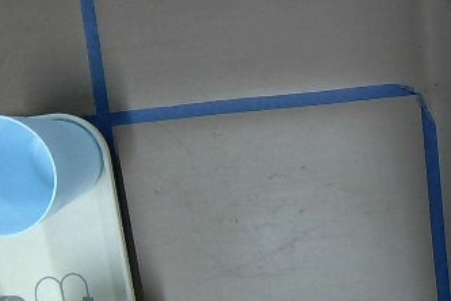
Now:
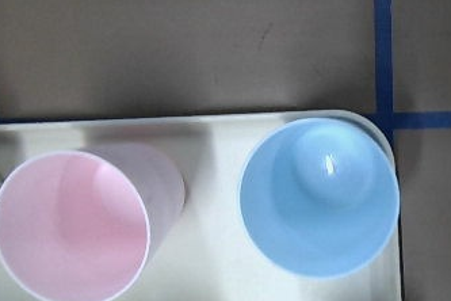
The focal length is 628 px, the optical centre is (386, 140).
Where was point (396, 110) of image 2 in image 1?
[112, 110]
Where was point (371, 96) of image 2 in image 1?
[91, 101]
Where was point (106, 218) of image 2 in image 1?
out of view
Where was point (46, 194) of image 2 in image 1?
out of view
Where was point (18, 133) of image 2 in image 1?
out of view
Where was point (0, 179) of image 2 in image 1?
out of view
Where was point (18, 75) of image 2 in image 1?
out of view
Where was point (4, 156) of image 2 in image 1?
out of view
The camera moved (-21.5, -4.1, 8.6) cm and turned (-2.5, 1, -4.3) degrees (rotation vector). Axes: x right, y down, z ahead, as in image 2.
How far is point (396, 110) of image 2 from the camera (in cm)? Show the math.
Match in image 1: (112, 110)
Lens distortion: small
With the camera's turn undone = (112, 110) rotated by (2.5, -1, 4.3) degrees = (102, 61)
Disparity in x = 102 - 396 = -294 px
Pixels from centre = 102 - 386 = -284 px
Depth = (focal length * move right - pixels from centre * move ahead) / disparity = (628 * (-21.5) - (-284) * 8.6) / (-294) = (-13502 - (-2442.4)) / (-294) = -11059.6 / (-294) = 37.6 cm
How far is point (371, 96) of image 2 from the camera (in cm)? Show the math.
Match in image 1: (91, 101)
Lens distortion: small
With the camera's turn undone = (91, 101) rotated by (2.5, -1, 4.3) degrees = (81, 50)
Disparity in x = 81 - 371 = -290 px
Pixels from centre = 81 - 386 = -305 px
Depth = (focal length * move right - pixels from centre * move ahead) / disparity = (628 * (-21.5) - (-305) * 8.6) / (-290) = (-13502 - (-2623)) / (-290) = -10879 / (-290) = 37.5 cm
